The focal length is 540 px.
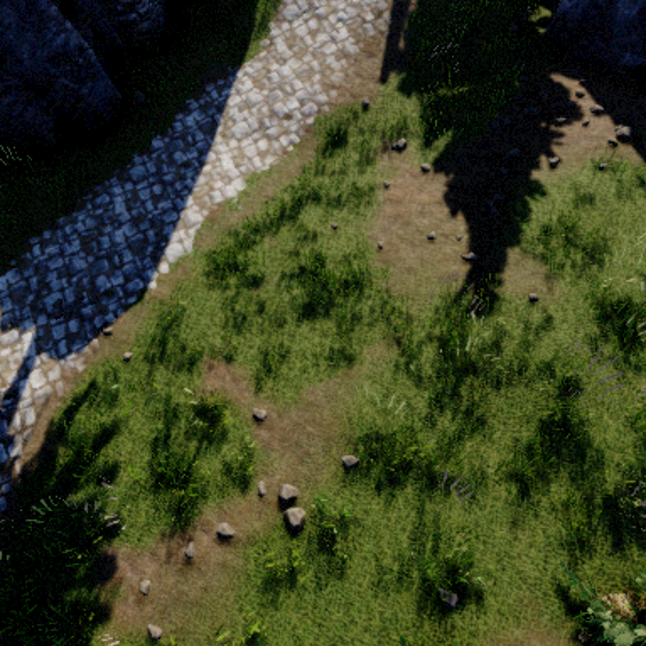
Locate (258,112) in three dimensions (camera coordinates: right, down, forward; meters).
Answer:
(-1.69, -5.35, 13.34)

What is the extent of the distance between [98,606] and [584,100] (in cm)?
1447

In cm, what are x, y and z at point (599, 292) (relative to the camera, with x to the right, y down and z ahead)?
(483, -58, 1060)

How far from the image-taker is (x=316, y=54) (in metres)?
13.8

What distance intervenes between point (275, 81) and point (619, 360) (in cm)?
987

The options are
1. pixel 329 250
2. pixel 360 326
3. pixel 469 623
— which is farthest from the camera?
pixel 329 250

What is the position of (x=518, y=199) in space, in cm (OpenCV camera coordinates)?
(395, -261, 1198)

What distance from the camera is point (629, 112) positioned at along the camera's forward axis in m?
13.2

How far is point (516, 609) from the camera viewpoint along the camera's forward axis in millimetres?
8409

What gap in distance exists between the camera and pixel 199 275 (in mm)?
11128

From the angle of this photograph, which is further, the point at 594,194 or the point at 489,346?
the point at 594,194

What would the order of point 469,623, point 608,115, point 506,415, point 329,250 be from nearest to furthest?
1. point 469,623
2. point 506,415
3. point 329,250
4. point 608,115

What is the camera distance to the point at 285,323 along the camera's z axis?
1061 centimetres

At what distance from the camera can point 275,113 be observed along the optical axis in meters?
13.2

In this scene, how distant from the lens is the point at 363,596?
27.5ft

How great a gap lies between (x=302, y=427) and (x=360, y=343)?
1970 millimetres

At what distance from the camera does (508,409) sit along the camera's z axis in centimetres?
982

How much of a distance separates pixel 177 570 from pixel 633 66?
14491mm

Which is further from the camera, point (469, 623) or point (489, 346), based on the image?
point (489, 346)

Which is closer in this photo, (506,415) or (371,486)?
(371,486)

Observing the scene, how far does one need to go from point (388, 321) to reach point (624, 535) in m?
4.78

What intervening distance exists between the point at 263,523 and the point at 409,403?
3222 millimetres

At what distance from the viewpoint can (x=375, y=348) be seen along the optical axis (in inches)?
409
